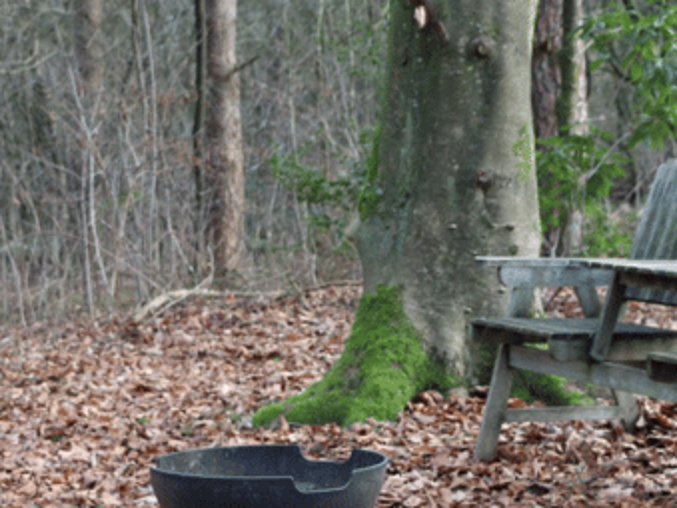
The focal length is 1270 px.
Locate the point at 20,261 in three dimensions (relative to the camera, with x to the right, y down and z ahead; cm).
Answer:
(-317, 8, 1284)

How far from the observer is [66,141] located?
1234cm

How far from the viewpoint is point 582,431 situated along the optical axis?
6.04 m

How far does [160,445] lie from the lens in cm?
641

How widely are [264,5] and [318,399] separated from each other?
12.1 metres

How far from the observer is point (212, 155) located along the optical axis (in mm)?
12250

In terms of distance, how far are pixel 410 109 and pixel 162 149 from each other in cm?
512

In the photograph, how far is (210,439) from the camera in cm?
642

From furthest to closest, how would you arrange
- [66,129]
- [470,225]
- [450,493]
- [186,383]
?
[66,129]
[186,383]
[470,225]
[450,493]

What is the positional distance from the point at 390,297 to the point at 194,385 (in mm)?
1727

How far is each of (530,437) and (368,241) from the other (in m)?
1.41

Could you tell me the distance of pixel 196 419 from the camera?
269 inches

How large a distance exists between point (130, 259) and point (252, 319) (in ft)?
5.19

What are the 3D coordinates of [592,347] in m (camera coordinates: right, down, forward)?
(1.05, 0.38, 5.19)

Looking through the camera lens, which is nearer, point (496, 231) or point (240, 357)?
point (496, 231)

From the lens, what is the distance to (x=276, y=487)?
127 inches

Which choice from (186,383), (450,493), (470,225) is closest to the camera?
(450,493)

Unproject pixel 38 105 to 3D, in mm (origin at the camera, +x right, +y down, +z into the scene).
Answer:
(-3531, -1744, 15272)

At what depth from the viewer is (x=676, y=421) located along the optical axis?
5.94m

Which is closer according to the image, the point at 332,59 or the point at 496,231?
the point at 496,231

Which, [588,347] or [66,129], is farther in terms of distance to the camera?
[66,129]

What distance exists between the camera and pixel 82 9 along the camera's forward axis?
14433 millimetres

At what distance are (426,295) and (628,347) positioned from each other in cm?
149
